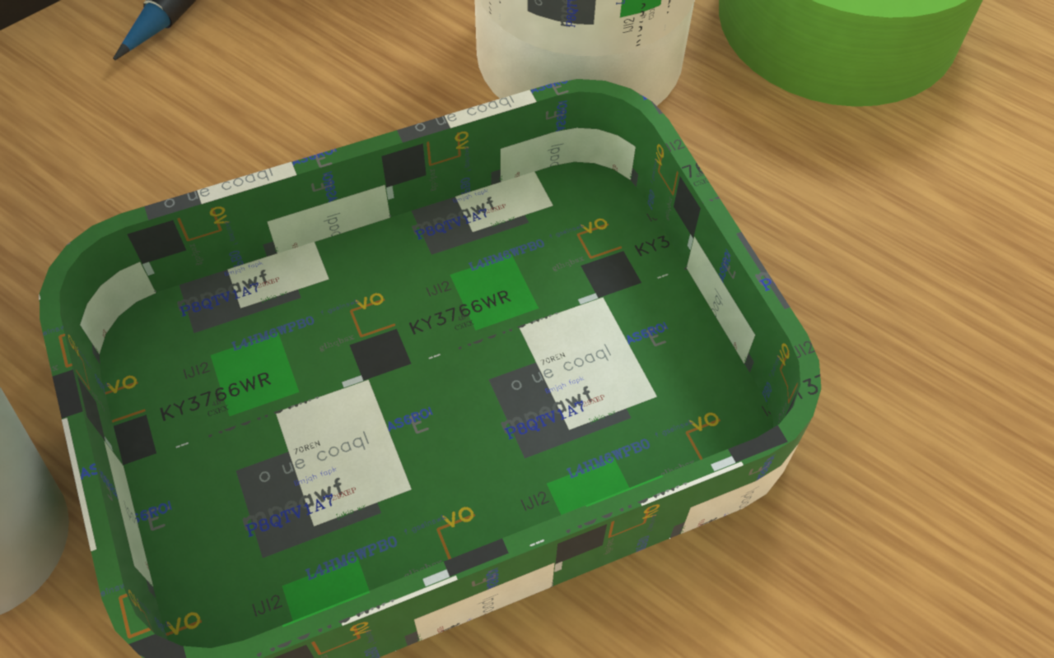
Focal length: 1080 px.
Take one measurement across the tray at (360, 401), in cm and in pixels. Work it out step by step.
Physical size ≈ 22.1 cm
Edge pixels: (76, 487), (771, 278)
Apparent size = sqrt((771 - 76)^2 + (487 - 278)^2) = 726 px
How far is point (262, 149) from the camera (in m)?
0.43
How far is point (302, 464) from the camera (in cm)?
35.5
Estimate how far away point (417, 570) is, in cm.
33.7
